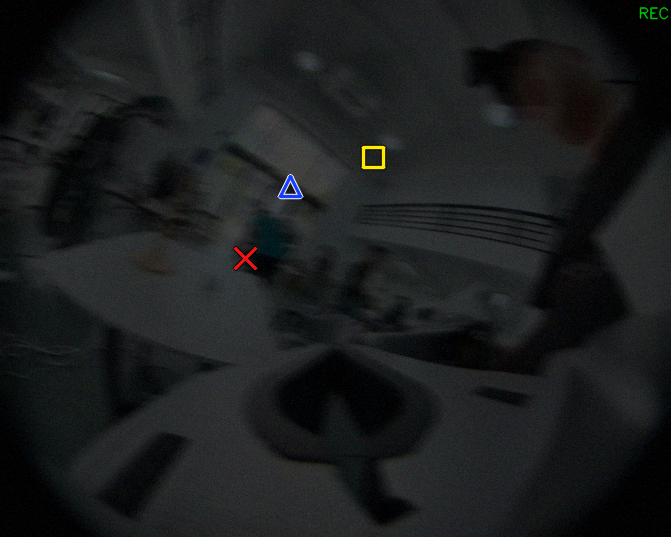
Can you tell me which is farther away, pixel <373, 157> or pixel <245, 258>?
pixel <373, 157>

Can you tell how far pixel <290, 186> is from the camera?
4.44 metres

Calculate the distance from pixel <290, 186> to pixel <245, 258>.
2.98 metres

